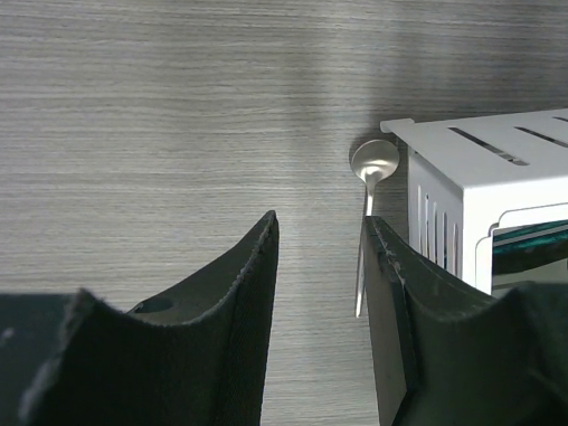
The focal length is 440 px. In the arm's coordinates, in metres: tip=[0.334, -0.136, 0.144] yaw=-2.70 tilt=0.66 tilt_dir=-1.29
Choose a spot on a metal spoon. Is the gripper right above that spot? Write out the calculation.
Metal spoon: pixel (374, 161)
Going straight down, the gripper lands at: (300, 151)
Error right in the image ≈ 0.044 m
Error up in the image ≈ -0.005 m
Image right, in the arm's axes = (cos(yaw), sin(yaw)) = (cos(-2.70), sin(-2.70)) = (-0.904, -0.427)
Image up, in the arm's axes = (-sin(yaw), cos(yaw)) = (0.427, -0.904)
Move = error right × image right + error up × image up = 0.044 × (-0.904, -0.427) + (-0.005) × (0.427, -0.904) = (-0.042, -0.014) m
Goal = tip + move = (0.334, -0.136) + (-0.042, -0.014) = (0.292, -0.150) m
Length of the move = √((-0.042)² + (-0.014)²) = 0.044 m
Lined up (within 0.02 m)? 0.044 ≥ 0.02, so no
